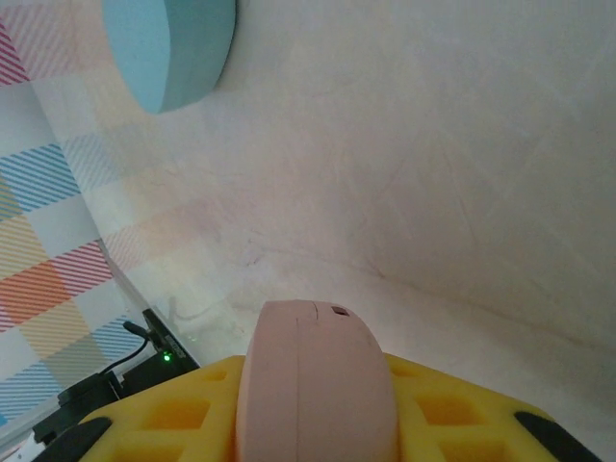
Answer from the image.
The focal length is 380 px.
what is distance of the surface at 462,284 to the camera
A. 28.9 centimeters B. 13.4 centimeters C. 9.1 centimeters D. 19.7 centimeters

C.

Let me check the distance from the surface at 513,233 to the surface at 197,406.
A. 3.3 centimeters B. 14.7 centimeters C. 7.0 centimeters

C.

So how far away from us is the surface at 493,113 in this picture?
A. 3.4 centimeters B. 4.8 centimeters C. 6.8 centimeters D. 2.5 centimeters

C.

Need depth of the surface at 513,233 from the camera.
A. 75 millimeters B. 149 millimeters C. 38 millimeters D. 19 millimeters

A.

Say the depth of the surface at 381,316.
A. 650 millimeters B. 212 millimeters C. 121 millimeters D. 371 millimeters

C.

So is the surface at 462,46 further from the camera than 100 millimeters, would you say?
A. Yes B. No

B.

